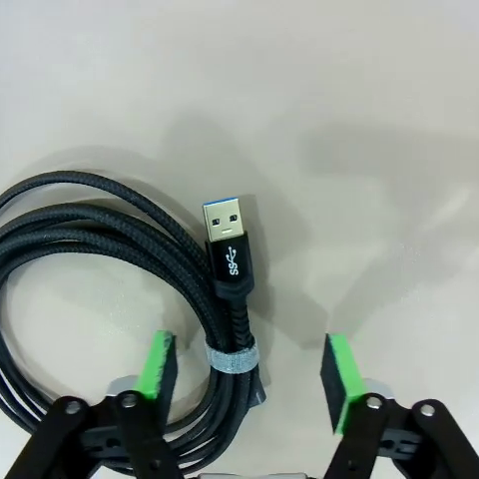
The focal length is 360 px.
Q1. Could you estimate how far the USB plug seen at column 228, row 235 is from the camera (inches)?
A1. 4.7 inches

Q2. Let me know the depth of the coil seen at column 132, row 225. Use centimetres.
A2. 11.8 centimetres

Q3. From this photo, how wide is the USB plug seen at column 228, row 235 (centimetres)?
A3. 1.4 centimetres

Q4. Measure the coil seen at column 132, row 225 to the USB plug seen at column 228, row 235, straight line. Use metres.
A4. 0.033 metres

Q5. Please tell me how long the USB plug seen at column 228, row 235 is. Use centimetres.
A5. 3.5 centimetres

